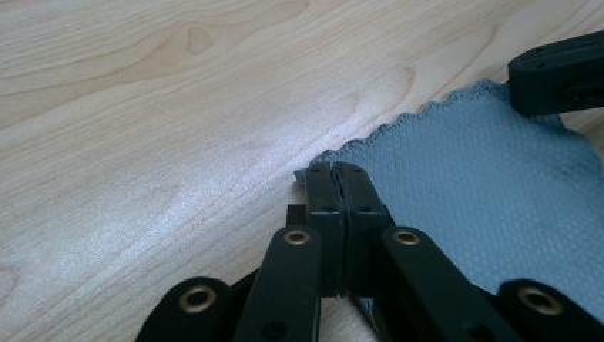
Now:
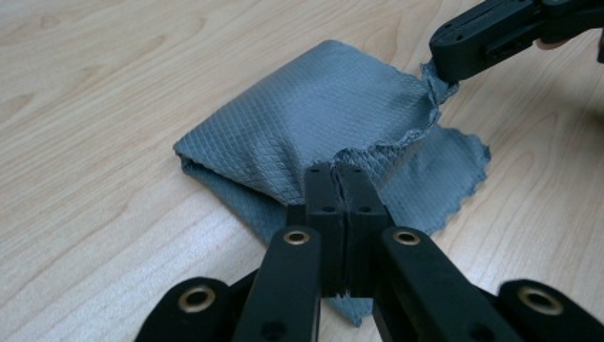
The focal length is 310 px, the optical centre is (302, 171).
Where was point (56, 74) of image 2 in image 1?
[208, 150]
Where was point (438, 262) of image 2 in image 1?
on the gripper
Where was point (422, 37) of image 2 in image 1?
out of view
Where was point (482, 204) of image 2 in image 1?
out of view
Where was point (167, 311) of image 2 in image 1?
on the gripper
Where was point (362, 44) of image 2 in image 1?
out of view
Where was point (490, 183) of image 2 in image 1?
out of view
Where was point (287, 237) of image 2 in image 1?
on the gripper
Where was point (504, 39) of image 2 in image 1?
moved
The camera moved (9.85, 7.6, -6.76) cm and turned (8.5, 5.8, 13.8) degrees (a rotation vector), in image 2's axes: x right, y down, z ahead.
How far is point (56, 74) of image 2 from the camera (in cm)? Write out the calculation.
Same point in image 1: (208, 150)
Lens distortion: small
Without the rotation = (208, 150) rotated by (-8.5, -5.8, -13.8) degrees = (175, 224)
Shift in y = 224 - 74 = 150 px
Pixels from centre = 224 - 171 = 53 px
Depth = (focal length * move down - pixels from centre * move ahead) / shift = (310 * 7.6 - 53 * (-6.76)) / 150 = (2356 - (-358.28)) / 150 = 2714.28 / 150 = 18.1 cm
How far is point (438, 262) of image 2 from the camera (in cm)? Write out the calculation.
Same point in image 1: it moves with the camera, so can't triangulate
Depth ~ 6.2 cm
